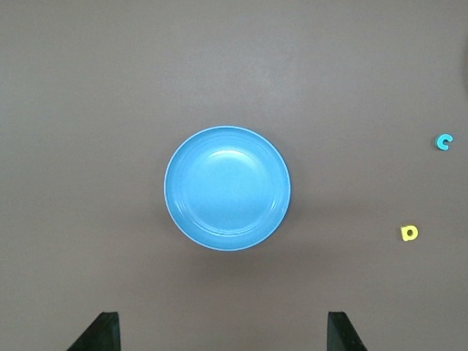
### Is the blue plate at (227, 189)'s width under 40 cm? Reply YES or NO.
YES.

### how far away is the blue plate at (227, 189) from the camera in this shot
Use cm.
Estimated at 57.1 cm.

